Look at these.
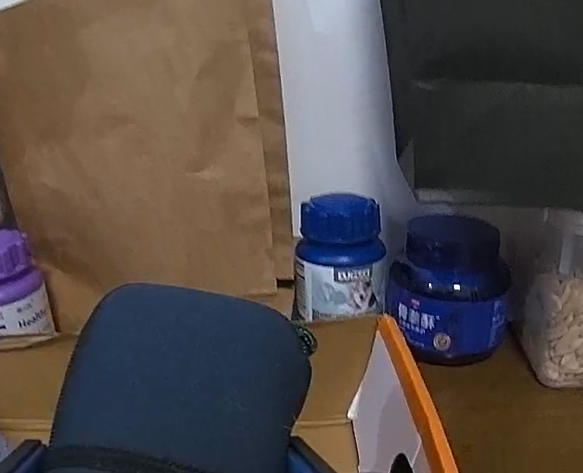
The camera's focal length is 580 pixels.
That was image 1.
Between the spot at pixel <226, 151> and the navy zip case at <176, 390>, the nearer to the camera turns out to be the navy zip case at <176, 390>.
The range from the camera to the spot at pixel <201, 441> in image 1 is 12 cm.
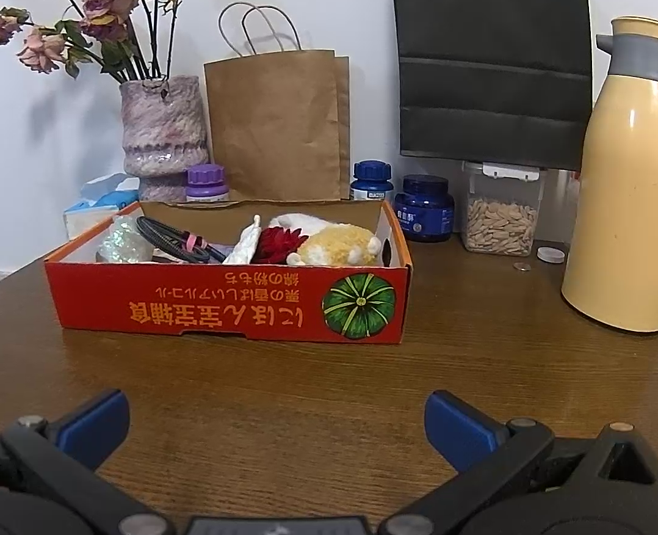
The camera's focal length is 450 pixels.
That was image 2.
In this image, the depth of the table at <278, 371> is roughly 34 cm.
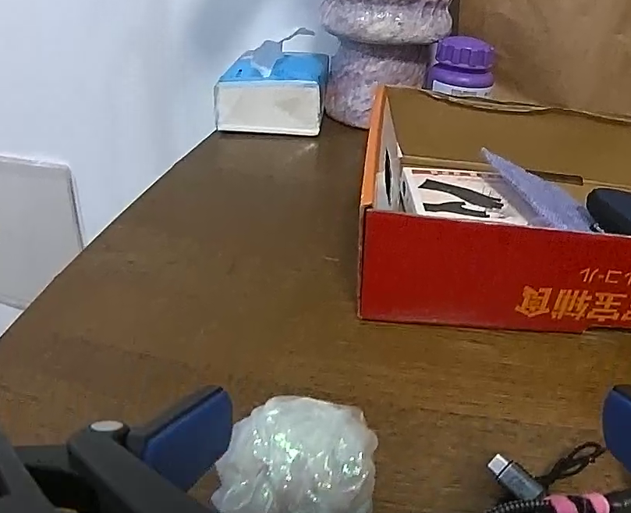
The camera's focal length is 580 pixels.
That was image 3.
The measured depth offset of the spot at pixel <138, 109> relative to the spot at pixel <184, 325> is 45 cm.
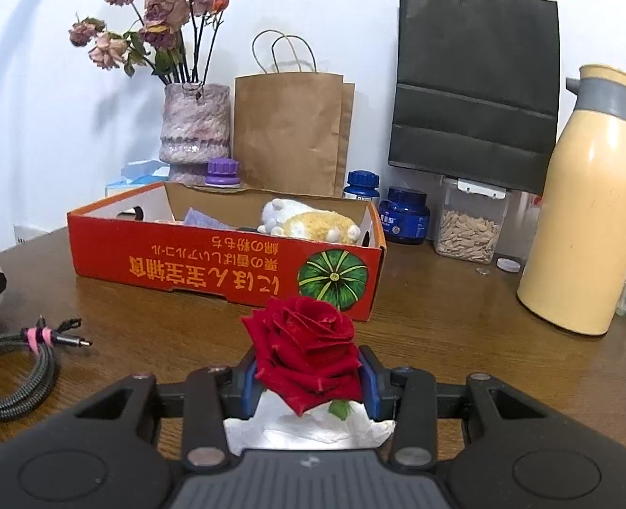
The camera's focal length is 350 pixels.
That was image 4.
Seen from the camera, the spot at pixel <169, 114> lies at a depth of 55 cm.
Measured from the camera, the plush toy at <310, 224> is 32 cm away.
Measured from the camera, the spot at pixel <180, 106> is 53 cm away.
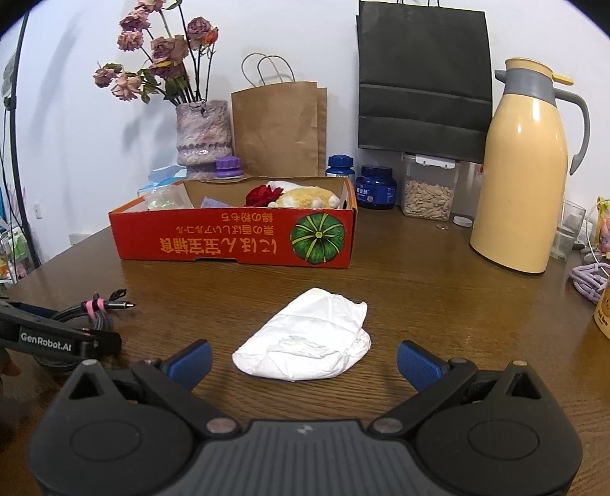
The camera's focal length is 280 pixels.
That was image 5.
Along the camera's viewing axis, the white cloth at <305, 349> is 18 cm out.
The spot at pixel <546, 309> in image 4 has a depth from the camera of 33 cm.
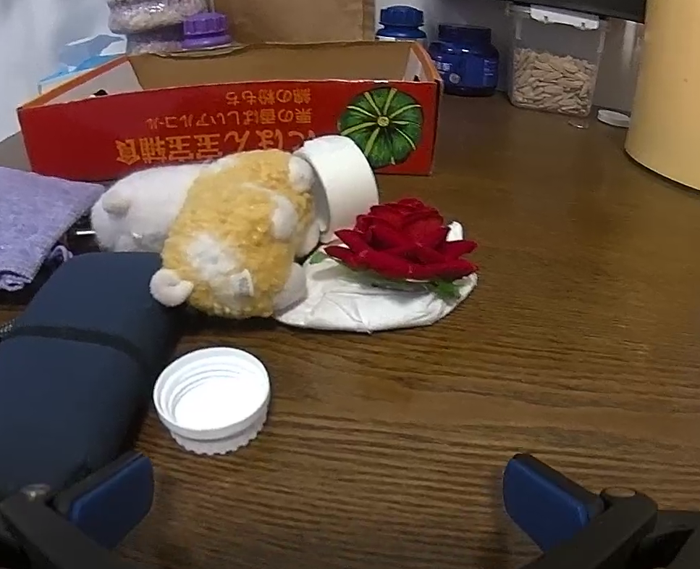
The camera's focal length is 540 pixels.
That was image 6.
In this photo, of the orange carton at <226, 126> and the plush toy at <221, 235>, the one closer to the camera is the plush toy.
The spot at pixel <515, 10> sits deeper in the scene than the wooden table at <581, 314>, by 27 cm.
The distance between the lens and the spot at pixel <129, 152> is 37 cm.
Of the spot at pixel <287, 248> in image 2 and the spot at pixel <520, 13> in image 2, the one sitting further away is the spot at pixel <520, 13> in image 2.
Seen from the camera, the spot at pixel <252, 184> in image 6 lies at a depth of 22 cm.
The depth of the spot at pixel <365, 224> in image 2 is 56 cm.
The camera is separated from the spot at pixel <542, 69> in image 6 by 54 cm.
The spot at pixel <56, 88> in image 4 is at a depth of 74 cm.
